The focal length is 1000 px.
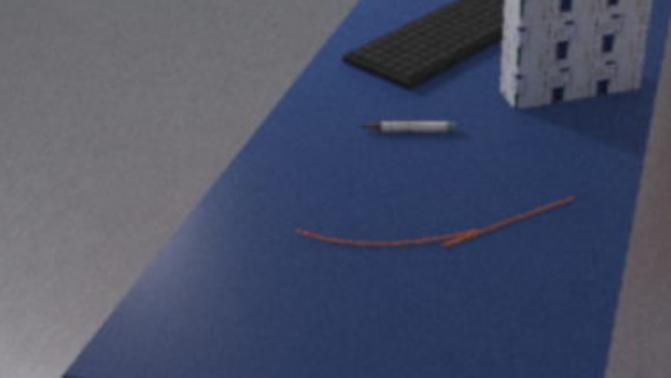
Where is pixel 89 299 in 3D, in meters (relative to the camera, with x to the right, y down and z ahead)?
(-0.508, 0.232, 2.162)

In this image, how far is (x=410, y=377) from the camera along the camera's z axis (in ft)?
3.11

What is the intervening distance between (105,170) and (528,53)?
4.945ft

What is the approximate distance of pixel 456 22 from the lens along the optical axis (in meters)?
1.55

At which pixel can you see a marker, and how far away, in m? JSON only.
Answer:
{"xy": [414, 126], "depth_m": 1.311}

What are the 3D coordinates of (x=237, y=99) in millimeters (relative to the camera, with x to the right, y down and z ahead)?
(-263, -244, 2841)

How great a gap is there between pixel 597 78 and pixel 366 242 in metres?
0.46

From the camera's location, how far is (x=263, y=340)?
1004 mm

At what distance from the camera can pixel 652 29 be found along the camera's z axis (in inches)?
60.80

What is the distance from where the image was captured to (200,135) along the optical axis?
2694mm

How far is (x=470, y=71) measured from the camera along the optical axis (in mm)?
1452

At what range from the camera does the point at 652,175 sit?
2434 mm

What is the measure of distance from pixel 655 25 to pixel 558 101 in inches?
12.03

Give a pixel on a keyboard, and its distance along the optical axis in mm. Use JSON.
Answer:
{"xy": [435, 39], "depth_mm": 1505}

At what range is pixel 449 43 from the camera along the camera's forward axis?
4.892 ft
